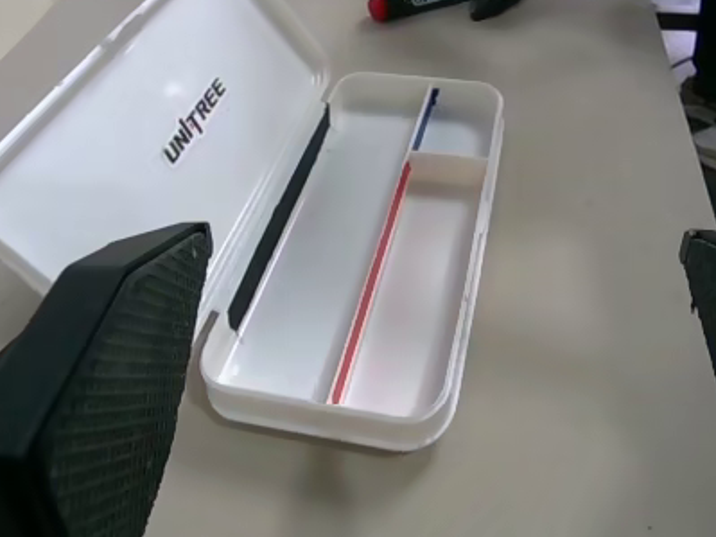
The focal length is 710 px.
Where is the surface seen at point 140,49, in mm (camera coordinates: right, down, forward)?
(-75, -75, 241)

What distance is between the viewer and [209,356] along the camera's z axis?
0.24 meters

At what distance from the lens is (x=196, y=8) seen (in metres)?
0.26

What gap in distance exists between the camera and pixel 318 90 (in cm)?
31.1

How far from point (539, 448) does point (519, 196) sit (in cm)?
11.5

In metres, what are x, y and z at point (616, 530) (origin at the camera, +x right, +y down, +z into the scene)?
(0.075, 0.076, 0.207)

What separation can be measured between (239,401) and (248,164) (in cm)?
9.2

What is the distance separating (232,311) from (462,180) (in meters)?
0.12

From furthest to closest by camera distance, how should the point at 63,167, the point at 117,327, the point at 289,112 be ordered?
the point at 289,112, the point at 63,167, the point at 117,327

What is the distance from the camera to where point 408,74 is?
36.8cm

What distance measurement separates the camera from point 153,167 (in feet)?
0.79

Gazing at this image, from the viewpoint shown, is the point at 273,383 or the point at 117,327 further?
the point at 273,383

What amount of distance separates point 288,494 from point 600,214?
0.17 metres

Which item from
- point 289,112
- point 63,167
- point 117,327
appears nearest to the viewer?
point 117,327

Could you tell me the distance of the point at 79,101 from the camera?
0.728 ft

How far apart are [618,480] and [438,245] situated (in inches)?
4.31

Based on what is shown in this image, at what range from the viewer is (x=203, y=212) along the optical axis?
0.824 ft

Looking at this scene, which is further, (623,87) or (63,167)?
(623,87)

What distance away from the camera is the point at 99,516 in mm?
69

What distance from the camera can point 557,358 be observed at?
0.25m

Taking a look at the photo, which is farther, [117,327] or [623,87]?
[623,87]

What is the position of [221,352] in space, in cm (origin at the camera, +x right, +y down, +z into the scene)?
(-4.7, 2.9, 25.0)

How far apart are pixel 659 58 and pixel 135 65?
27.6cm
